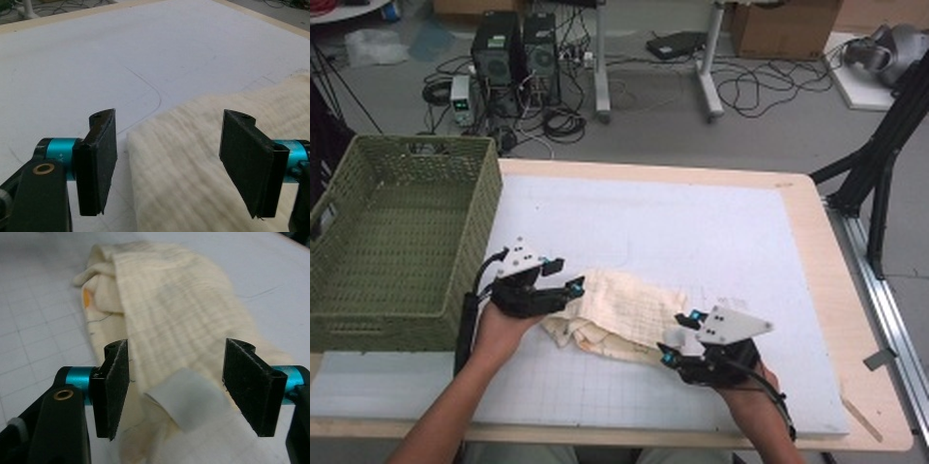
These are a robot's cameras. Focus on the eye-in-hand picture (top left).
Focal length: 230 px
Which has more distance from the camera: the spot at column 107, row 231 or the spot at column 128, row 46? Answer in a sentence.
Between the spot at column 128, row 46 and the spot at column 107, row 231, the more distant from the lens is the spot at column 128, row 46.

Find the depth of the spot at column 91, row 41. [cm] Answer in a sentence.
The distance between the lens and the spot at column 91, row 41 is 30.8 cm.

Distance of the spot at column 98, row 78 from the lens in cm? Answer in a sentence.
In this image, the depth of the spot at column 98, row 78 is roughly 25.1 cm.

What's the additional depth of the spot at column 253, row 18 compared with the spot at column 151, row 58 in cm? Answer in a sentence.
The camera's distance to the spot at column 253, row 18 is greater than its distance to the spot at column 151, row 58 by 16.1 cm.

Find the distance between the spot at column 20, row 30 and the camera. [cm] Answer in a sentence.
The z-distance from the camera to the spot at column 20, row 30 is 31.0 cm.

